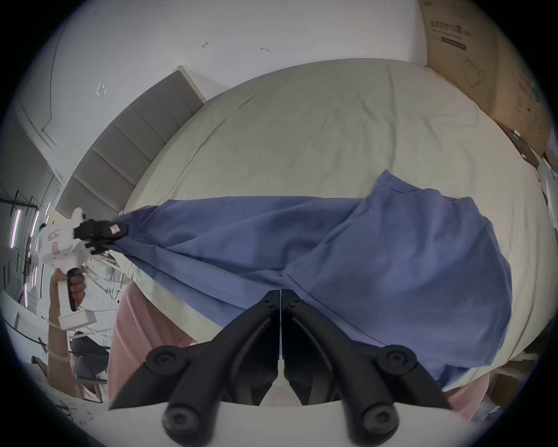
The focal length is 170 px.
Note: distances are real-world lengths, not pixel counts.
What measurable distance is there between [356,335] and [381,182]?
0.175 meters

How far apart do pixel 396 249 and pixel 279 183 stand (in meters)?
0.177

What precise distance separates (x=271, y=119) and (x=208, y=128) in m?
0.289

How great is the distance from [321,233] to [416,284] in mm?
113

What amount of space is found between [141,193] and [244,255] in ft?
2.027

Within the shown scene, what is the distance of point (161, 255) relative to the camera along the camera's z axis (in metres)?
0.211

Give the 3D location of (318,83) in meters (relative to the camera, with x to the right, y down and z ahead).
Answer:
(0.125, -0.441, 0.390)

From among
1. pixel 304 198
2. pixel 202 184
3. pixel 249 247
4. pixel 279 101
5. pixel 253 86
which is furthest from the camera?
pixel 253 86

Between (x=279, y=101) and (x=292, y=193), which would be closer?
(x=292, y=193)

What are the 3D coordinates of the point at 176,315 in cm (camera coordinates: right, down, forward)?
(-15.8, 14.2, 19.7)

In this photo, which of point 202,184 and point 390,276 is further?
point 202,184

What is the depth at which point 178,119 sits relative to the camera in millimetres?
780

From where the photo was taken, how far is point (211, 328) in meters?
0.173

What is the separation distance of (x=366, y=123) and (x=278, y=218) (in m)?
0.243

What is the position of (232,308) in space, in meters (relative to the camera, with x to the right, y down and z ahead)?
(-0.052, 0.095, 0.165)

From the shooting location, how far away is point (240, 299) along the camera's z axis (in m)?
0.160

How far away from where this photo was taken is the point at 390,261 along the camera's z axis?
135 mm

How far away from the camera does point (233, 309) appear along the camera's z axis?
0.540 feet

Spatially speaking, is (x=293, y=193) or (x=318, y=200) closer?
(x=318, y=200)

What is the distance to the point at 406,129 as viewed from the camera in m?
0.202

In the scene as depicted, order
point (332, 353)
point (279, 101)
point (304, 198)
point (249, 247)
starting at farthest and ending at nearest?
1. point (279, 101)
2. point (304, 198)
3. point (249, 247)
4. point (332, 353)

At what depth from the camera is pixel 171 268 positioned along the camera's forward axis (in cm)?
20.1

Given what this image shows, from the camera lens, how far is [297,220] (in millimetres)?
176
